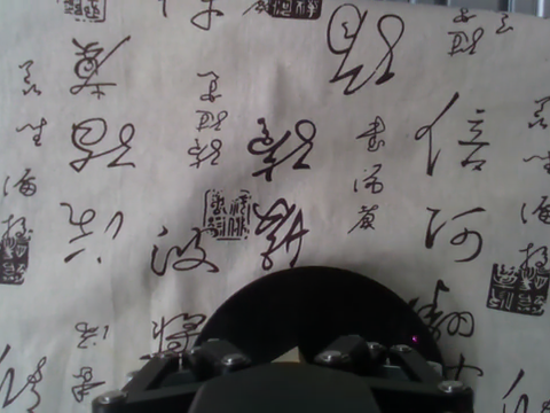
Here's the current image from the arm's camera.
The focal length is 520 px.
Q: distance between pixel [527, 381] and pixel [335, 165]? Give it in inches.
approx. 6.7 in
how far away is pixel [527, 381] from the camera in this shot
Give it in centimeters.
approx. 30.1 cm
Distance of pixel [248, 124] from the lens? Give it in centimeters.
approx. 30.2 cm
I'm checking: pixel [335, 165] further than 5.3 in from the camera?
yes
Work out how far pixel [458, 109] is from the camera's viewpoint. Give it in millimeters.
approx. 304 mm
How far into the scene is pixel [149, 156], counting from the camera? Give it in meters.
approx. 0.307 m
